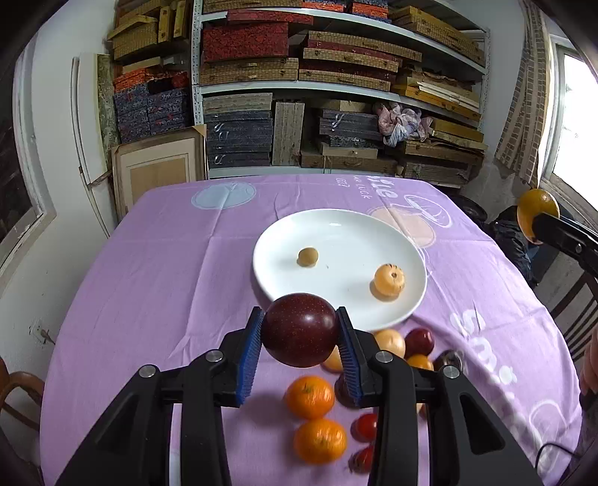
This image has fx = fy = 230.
- Measured from the camera, is the spot at 145,274 farther than the spot at 447,212?
= no
- Which is nearer in depth, the spot at 486,241 or the spot at 157,375?
= spot at 157,375
- Say which is nearer to the lens: the spot at 246,138 or the spot at 364,389.
= spot at 364,389
- Checking: how far is the spot at 248,193 from my camera right now? (in millimetres) Digits only.
= 546
- Length of the straight line joining the spot at 486,241 and the spot at 157,375? (in millimetres) Digits only.
= 654
